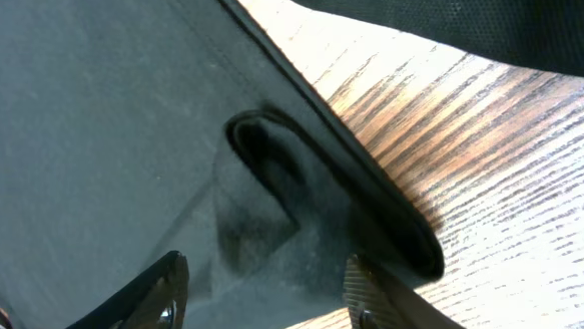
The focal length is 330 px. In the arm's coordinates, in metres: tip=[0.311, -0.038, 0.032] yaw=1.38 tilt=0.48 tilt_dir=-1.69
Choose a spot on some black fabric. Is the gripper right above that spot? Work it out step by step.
Black fabric: at (507, 15)
Where the gripper would land: (310, 203)
Offset right in the picture ≈ 0.044 m
Offset up in the picture ≈ 0.069 m
Picture right, in the arm's axes = (cos(yaw), sin(yaw)) = (cos(1.38), sin(1.38)) = (0.190, 0.982)
Picture up, in the arm's axes = (-sin(yaw), cos(yaw)) = (-0.982, 0.190)
Move = offset right × picture right + offset up × picture up = 0.044 × (0.190, 0.982) + 0.069 × (-0.982, 0.190) = (-0.059, 0.056) m
Target = tip + move = (0.311, -0.038) + (-0.059, 0.056) = (0.252, 0.018) m
Distance to move = √((-0.059)² + 0.056²) = 0.081 m
Lined up (within 0.02 m)? 0.081 ≥ 0.02, so no
